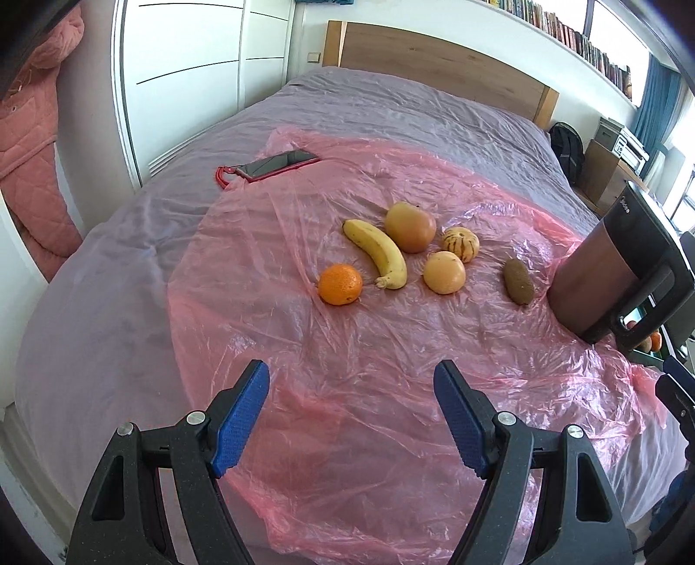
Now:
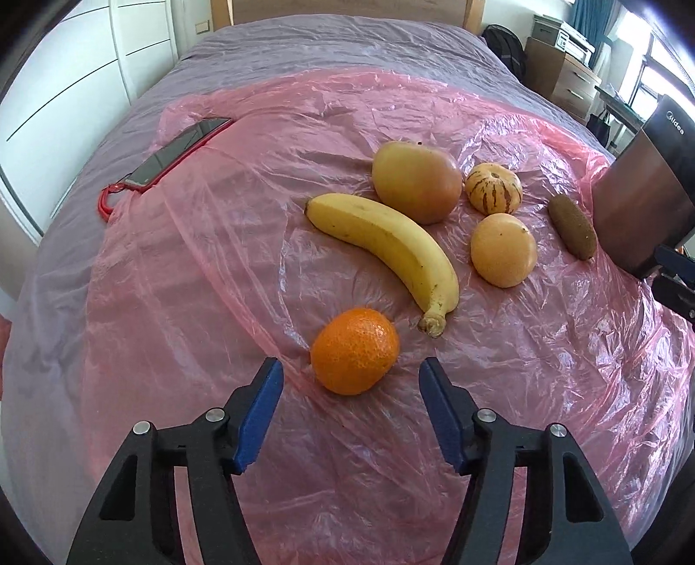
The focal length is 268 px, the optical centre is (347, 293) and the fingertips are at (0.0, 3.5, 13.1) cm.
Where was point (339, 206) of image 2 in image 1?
[359, 226]
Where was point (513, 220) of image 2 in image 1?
[452, 256]
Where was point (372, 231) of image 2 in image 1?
[371, 241]
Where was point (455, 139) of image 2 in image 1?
[450, 210]
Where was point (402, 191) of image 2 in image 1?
[397, 229]
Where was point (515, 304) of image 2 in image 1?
[440, 302]
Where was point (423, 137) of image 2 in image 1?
[431, 205]
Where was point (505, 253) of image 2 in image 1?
[439, 270]
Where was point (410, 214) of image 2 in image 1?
[398, 242]
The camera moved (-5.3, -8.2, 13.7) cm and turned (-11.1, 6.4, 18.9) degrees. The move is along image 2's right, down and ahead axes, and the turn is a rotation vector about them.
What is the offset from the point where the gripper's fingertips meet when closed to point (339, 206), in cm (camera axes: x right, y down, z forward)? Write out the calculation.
In image 1: (359, 226)
Lens distortion: small
Corrected for the turn = (359, 226) rotated by (11.1, -6.4, -18.9) degrees = (296, 172)
Shift in x = 296 − 339 = -43 px
Pixels from centre = 296 − 347 = -51 px
Depth = (focal length × move right − pixels from centre × move ahead) / shift = (268 × (-5.3) − (-51) × 13.7) / (-43) = (-1420.4 − (-698.7)) / (-43) = -721.7 / (-43) = 16.8 cm
Right of the camera ≈ -0.6 cm
Down from the camera ≈ -5.7 cm
From the fingertips = (right, down, depth) − fingertips = (-0.6, -5.7, 16.8) − (0.0, 3.5, 13.1) = (-0.6, -9.2, 3.7) cm
Is that point where the fingertips would close? no
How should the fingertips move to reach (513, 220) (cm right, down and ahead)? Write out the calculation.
In image 1: (452, 256)
Lens distortion: too large to triangulate
Depth by eye ≈ 15.1 cm
Right of the camera ≈ 11.2 cm
Down from the camera ≈ -4.9 cm
From the fingertips = (right, down, depth) − fingertips = (11.2, -4.9, 15.1) − (0.0, 3.5, 13.1) = (11.2, -8.4, 2.0) cm
Is that point where the fingertips would close? no
